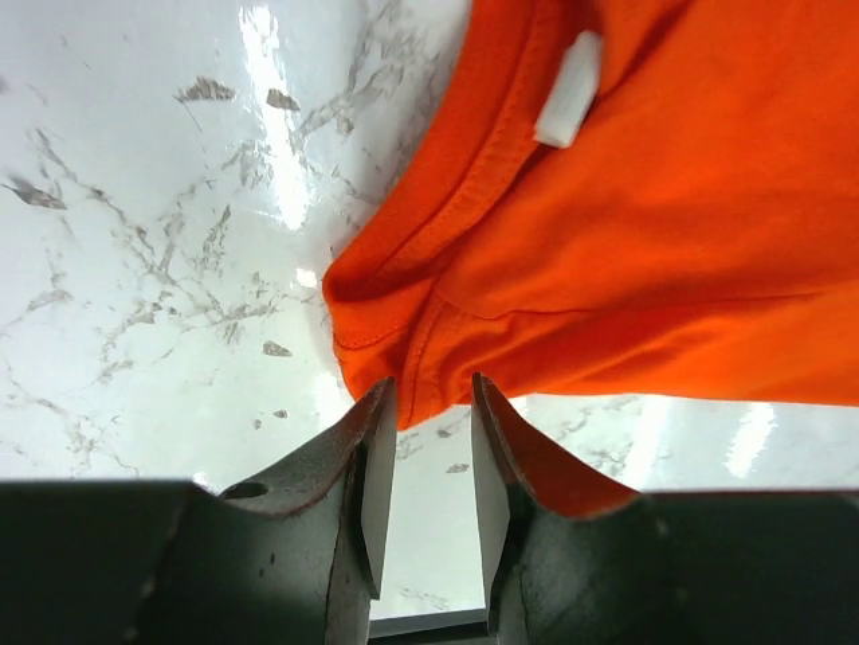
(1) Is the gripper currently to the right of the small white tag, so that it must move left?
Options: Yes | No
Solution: No
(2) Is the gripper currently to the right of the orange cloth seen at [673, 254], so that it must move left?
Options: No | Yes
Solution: No
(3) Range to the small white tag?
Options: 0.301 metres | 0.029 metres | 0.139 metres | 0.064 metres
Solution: 0.139 metres
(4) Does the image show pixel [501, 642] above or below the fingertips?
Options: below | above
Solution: below
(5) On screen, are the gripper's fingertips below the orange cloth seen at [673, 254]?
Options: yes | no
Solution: yes
